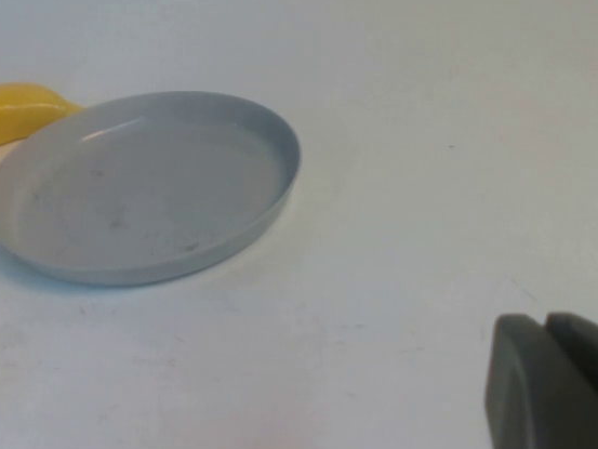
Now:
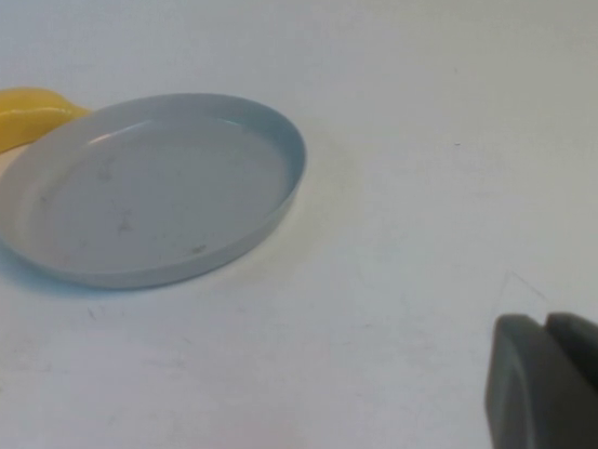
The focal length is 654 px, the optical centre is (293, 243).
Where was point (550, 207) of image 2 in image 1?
[543, 209]
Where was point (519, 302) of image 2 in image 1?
[511, 304]
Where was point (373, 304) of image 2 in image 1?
[366, 304]
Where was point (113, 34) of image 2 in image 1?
[107, 31]
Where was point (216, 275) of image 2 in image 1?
[209, 273]
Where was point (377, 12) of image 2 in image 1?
[373, 14]
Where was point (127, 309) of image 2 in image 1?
[118, 307]
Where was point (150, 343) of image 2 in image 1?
[142, 341]
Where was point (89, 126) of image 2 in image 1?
[82, 122]
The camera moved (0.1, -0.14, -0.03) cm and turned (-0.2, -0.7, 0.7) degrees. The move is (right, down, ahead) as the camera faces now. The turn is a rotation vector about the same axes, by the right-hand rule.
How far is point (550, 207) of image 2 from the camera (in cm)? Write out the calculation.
Same point in image 1: (543, 209)
Lens distortion: small
Without the rotation = (543, 209) rotated by (0.2, 0.7, -0.7) degrees = (552, 203)
Disparity in y = 203 − 207 = -4 px, too small to triangulate
Depth by eye ≈ 38.3 cm
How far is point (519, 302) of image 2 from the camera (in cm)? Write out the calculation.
Same point in image 1: (511, 304)
Lens distortion: small
Without the rotation = (511, 304) rotated by (0.2, 0.7, -0.7) degrees = (521, 299)
Disparity in y = 299 − 302 = -3 px, too small to triangulate
Depth by eye ≈ 32.5 cm
